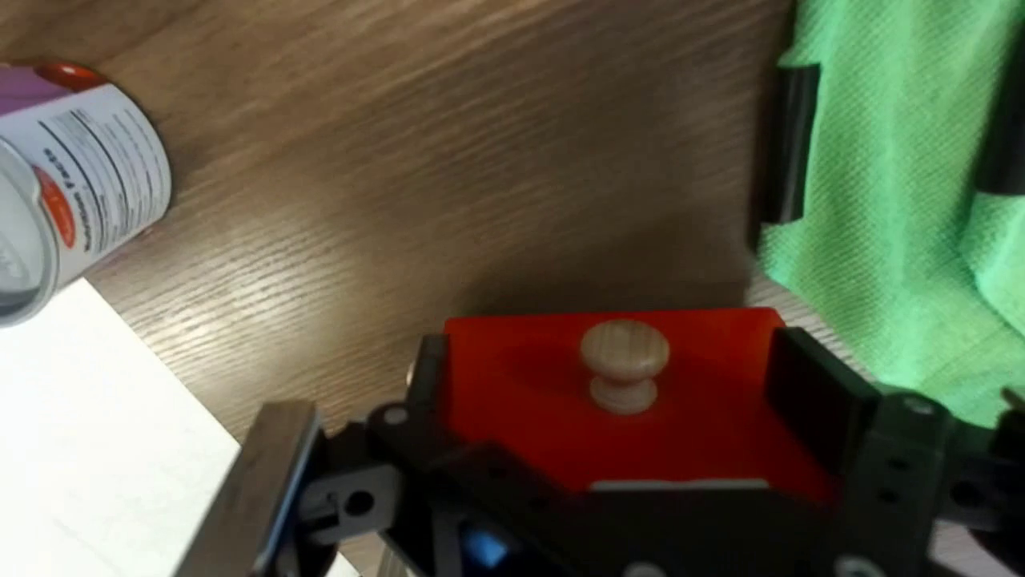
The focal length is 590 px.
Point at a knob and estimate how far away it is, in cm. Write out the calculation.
Position in the image: (625, 350)
Opposite edges: (625, 320), (625, 414)
Apparent size = 414 - 320 = 94 px
Physical size ≈ 2.7 cm
Distance from the camera = focal length · physical size / apparent size = 590 · 2.7 / 94 = 16.9 cm
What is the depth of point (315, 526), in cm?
11.1
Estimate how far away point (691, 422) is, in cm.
15.7
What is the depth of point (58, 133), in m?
0.168
